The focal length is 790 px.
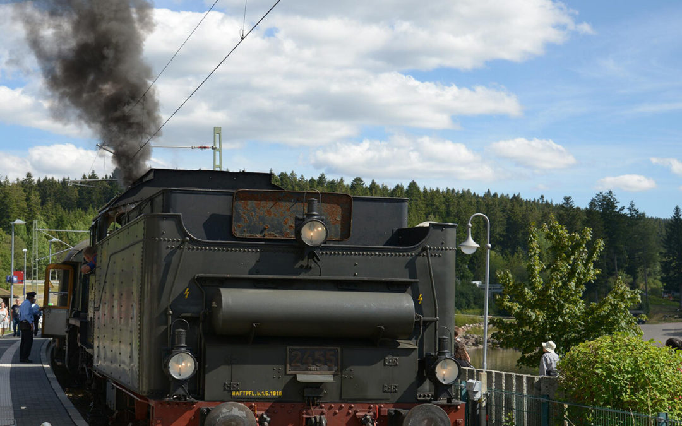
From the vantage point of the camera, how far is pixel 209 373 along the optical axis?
23.0 feet

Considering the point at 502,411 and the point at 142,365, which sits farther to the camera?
the point at 502,411

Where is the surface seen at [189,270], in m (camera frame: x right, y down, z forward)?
(-1.38, 0.52, 7.20)

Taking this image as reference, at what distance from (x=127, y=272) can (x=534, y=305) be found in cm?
2053

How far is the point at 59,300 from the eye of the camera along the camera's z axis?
17.0 meters

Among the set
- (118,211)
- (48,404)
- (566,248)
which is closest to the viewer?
(118,211)

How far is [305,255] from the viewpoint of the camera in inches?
295

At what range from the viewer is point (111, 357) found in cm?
893

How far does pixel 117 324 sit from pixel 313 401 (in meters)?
2.63

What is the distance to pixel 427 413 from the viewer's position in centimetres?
704

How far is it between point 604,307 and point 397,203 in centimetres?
1879

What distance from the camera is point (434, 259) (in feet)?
25.6

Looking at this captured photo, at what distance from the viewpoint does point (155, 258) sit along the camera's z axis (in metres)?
7.12

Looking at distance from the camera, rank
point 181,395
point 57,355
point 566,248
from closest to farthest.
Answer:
point 181,395
point 57,355
point 566,248

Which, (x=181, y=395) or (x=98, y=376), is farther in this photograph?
(x=98, y=376)

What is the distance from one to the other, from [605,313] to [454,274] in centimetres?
1873

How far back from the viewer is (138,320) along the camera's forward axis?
7.27m

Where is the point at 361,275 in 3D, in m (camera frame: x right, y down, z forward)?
(0.20, 0.60, 7.64)

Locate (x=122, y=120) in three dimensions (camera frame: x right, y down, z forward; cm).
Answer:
(-583, -248, 2114)

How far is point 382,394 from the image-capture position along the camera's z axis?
24.1 feet

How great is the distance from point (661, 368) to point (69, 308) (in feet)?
36.5

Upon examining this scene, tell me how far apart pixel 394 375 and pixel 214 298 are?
5.99ft

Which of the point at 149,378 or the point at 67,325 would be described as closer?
the point at 149,378
